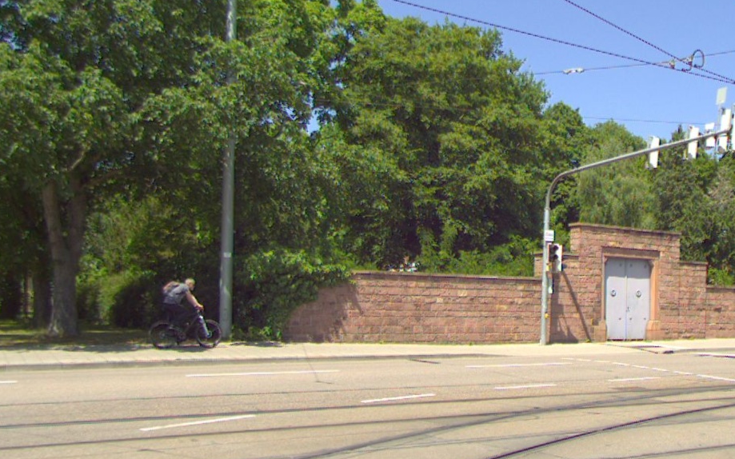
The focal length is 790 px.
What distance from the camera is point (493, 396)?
40.0 ft

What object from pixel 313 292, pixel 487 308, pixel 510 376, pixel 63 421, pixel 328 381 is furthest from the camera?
pixel 487 308

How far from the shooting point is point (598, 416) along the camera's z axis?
10.0 meters

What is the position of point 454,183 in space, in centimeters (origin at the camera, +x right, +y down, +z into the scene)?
(313, -156, 2810)

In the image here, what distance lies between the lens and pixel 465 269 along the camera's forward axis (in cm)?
2540

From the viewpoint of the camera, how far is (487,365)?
55.2 feet

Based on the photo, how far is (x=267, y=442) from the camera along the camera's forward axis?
326 inches

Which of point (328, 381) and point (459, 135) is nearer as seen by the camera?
point (328, 381)

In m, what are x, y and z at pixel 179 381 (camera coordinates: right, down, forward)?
(-3.08, 2.45, 13.34)

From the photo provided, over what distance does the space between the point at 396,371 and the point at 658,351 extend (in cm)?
1076

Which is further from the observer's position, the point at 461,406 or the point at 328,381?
the point at 328,381

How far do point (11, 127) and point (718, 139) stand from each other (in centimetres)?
1655

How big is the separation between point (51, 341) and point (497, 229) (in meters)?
19.4

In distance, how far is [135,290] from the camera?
101ft

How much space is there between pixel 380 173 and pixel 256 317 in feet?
32.5

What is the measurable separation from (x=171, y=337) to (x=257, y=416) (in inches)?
404

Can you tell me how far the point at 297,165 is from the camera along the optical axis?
2429 centimetres

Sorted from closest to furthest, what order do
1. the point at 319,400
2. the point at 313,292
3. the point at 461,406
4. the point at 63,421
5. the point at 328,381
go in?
the point at 63,421 → the point at 461,406 → the point at 319,400 → the point at 328,381 → the point at 313,292

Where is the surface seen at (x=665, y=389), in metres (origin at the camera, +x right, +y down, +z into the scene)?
(5.23, 2.68, 13.20)

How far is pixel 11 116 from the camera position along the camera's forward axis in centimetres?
1810

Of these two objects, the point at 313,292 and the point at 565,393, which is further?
the point at 313,292

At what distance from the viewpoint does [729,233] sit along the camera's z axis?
53060 mm

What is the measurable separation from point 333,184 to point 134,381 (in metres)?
12.3
